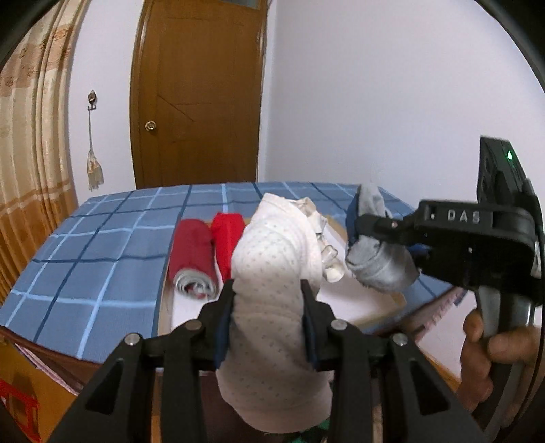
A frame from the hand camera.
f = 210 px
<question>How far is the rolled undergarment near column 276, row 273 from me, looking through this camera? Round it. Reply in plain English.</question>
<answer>The distance between the lens and the rolled undergarment near column 276, row 273 is 10 centimetres.</answer>
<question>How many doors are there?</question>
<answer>One</answer>
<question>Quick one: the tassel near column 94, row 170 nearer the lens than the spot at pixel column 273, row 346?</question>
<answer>no</answer>
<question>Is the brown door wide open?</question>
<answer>No, the brown door is closed.</answer>
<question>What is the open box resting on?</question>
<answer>It is resting on a bed with a blue checked cover.</answer>
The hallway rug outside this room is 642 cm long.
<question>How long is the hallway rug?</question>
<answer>642 cm</answer>
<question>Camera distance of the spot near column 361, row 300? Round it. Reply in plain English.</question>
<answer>The distance between the lens and the spot near column 361, row 300 is 27 centimetres.</answer>
